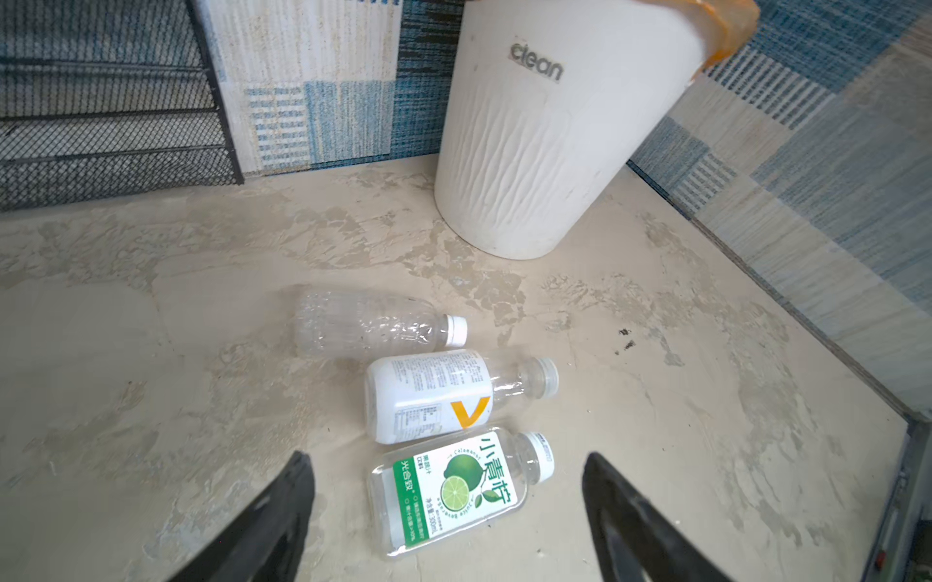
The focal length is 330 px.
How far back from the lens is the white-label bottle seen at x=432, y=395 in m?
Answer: 0.262
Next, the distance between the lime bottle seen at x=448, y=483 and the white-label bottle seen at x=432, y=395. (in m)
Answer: 0.064
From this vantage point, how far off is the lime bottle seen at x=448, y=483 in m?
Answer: 0.254
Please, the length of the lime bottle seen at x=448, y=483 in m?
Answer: 0.153
